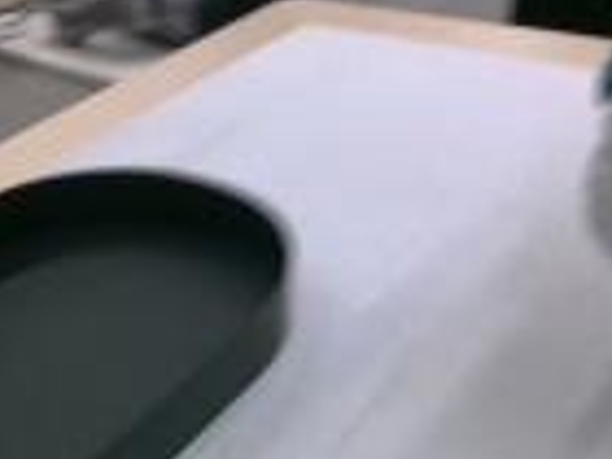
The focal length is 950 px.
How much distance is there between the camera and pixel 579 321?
40.1cm

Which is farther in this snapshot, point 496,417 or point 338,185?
point 338,185

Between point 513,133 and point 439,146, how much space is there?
1.81 inches

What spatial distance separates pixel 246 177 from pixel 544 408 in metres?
0.214

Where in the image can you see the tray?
(185, 343)

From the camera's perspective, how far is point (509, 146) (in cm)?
54.6

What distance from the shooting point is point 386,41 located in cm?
69.4

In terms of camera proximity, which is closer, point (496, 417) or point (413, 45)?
point (496, 417)

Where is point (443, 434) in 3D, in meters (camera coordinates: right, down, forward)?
(0.046, 0.072, 0.337)

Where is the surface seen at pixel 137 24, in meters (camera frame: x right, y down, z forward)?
(-0.452, -0.544, 2.520)

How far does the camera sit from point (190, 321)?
39.0 cm

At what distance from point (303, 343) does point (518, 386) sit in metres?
0.082

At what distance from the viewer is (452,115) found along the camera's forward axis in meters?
0.582

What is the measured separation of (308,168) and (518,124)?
0.130m

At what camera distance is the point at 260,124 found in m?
0.569

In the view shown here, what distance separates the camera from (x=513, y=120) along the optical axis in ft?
1.896

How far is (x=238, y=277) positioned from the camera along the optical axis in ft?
1.372
